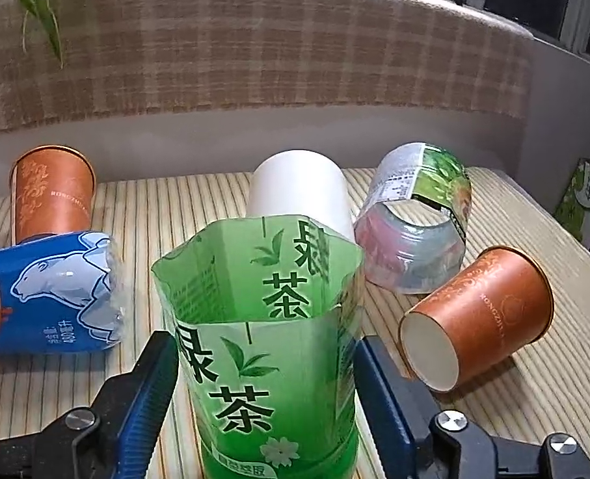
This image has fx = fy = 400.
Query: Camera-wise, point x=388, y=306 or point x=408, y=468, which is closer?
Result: Point x=408, y=468.
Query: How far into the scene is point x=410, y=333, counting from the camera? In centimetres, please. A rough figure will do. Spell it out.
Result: Twenty-two centimetres.
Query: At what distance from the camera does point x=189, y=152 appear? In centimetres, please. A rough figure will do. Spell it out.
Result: Thirty-eight centimetres.
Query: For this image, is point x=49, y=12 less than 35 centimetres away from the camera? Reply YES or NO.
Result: YES.
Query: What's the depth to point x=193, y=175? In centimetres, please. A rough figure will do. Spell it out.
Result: Forty centimetres.
